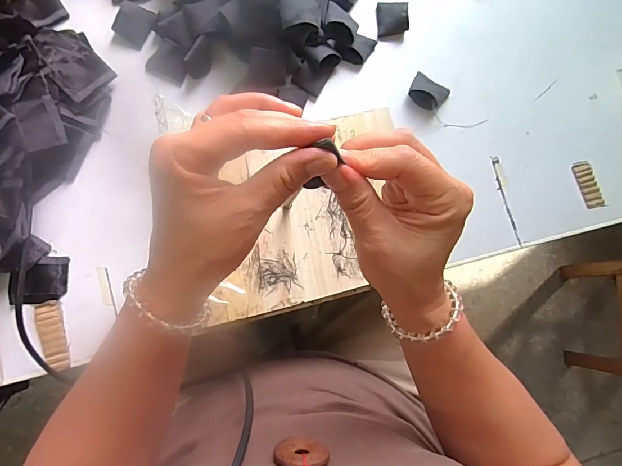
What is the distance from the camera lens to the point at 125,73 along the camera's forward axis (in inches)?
16.23

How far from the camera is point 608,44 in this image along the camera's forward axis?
50.2 cm

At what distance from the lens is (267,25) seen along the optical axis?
0.38 meters

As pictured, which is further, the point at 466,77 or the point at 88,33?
the point at 466,77

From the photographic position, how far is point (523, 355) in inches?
45.76

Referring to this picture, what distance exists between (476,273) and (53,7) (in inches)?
46.99

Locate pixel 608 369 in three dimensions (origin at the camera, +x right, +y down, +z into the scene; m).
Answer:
(0.803, 0.371, 1.056)

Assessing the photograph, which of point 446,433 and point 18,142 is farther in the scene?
point 18,142

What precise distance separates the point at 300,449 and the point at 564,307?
1.26m

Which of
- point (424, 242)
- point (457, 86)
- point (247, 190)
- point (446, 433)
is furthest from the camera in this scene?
point (457, 86)

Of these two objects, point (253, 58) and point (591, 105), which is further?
point (591, 105)

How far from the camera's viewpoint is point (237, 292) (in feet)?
1.22

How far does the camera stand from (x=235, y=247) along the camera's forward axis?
199 millimetres

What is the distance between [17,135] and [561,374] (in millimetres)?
1423

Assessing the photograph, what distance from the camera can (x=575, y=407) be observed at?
117.0 centimetres

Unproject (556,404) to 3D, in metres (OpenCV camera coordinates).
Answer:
(0.740, 0.521, 1.169)

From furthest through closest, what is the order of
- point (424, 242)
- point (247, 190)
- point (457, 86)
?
point (457, 86) > point (424, 242) > point (247, 190)

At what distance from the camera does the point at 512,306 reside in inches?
47.10

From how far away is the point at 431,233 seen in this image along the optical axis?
220 mm

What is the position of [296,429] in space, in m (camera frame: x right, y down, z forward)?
(-0.012, 0.155, 0.294)

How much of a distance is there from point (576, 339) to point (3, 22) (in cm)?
153.8

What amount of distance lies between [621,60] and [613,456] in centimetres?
117.3

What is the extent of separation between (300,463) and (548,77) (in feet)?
1.70
